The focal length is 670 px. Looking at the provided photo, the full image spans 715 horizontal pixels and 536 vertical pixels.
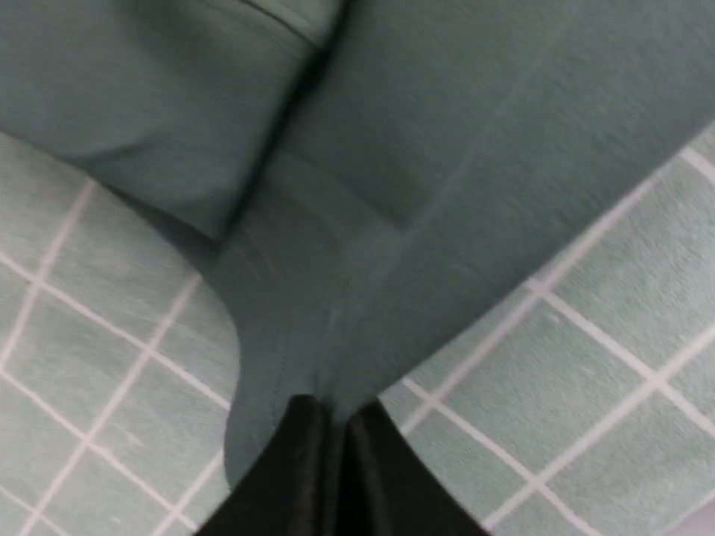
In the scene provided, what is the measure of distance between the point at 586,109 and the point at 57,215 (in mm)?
147

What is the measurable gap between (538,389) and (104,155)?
0.438 feet

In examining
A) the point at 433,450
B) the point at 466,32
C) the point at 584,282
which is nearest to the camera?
the point at 466,32

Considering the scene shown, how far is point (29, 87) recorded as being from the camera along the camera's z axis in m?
0.16

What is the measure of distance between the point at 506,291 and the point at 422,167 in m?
0.04

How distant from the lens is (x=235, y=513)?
7.7 centimetres

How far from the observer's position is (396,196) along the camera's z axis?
17.2 centimetres

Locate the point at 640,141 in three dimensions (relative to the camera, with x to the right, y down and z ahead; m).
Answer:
(0.065, -0.029, 0.160)

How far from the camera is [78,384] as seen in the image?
0.724 ft

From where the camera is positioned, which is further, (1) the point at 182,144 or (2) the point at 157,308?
(2) the point at 157,308

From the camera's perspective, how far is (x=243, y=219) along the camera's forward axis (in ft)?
0.61

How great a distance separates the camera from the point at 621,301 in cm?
18.0

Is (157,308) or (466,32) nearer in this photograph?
(466,32)

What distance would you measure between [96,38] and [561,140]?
0.365 ft

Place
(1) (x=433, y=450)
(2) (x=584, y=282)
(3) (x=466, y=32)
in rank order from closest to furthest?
(3) (x=466, y=32) → (2) (x=584, y=282) → (1) (x=433, y=450)

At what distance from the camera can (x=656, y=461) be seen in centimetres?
19.6

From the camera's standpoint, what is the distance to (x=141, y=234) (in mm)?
194

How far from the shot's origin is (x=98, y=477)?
0.774 ft

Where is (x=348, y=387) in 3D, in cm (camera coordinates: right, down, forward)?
(-0.2, 2.1, 11.8)

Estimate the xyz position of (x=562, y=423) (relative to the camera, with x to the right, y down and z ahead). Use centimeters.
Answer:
(5.9, 4.5, 19.6)

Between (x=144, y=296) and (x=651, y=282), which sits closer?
(x=651, y=282)

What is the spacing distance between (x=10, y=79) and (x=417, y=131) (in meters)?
0.10
